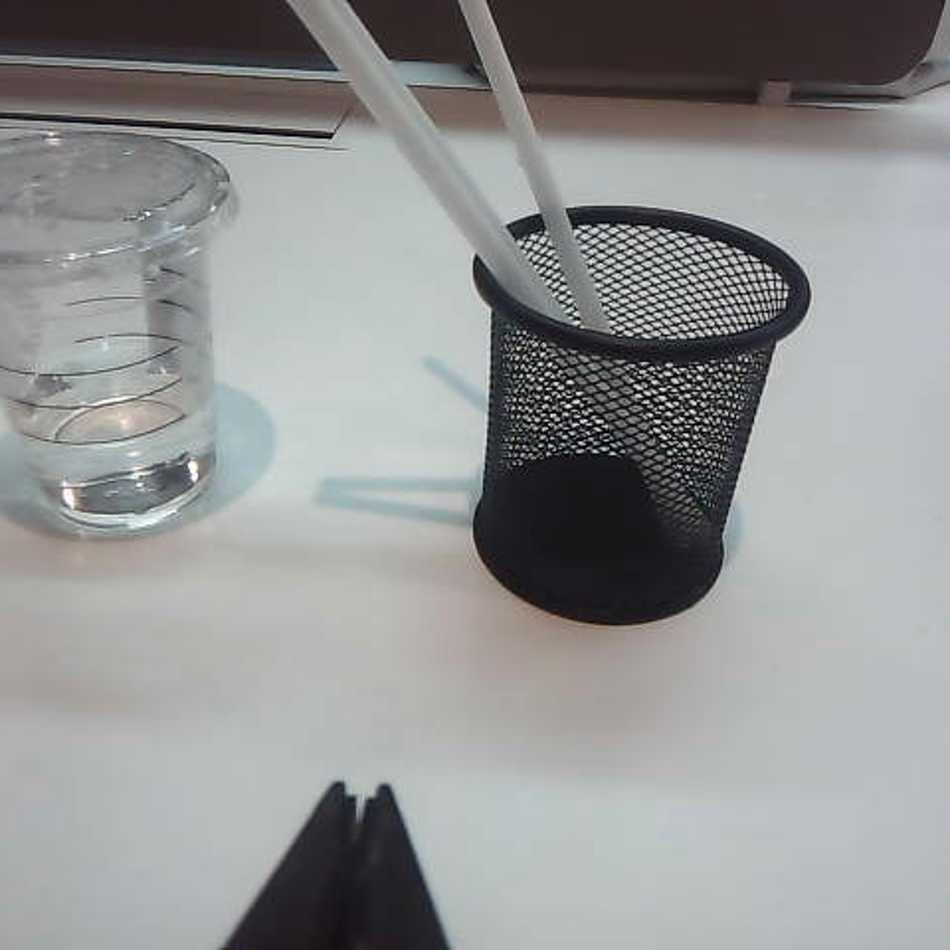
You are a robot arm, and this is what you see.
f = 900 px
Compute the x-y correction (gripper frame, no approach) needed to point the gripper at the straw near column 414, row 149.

Left by 0.1 in, then up by 1.3 in

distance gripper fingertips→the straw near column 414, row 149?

Approx. 6.7 in

